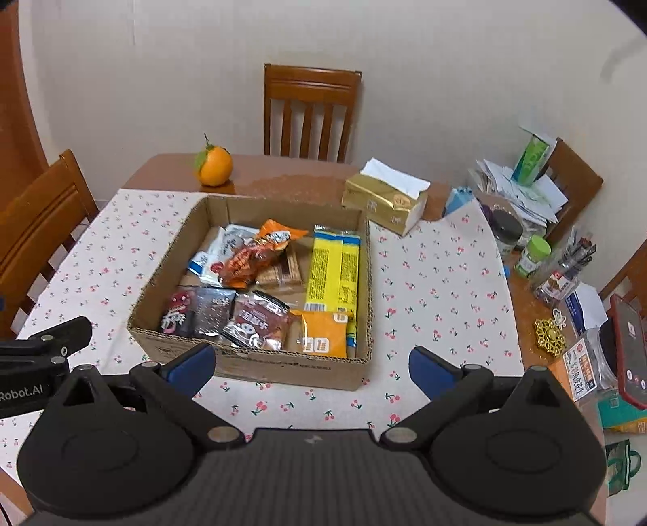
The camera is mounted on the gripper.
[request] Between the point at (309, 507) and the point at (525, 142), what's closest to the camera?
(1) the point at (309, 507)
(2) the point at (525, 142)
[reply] 1
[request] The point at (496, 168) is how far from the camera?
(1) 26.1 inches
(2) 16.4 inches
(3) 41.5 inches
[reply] 3
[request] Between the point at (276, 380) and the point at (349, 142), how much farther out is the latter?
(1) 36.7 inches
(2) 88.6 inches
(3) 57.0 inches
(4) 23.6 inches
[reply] 1
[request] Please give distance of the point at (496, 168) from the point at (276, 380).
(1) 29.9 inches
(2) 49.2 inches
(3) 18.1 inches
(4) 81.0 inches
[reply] 2
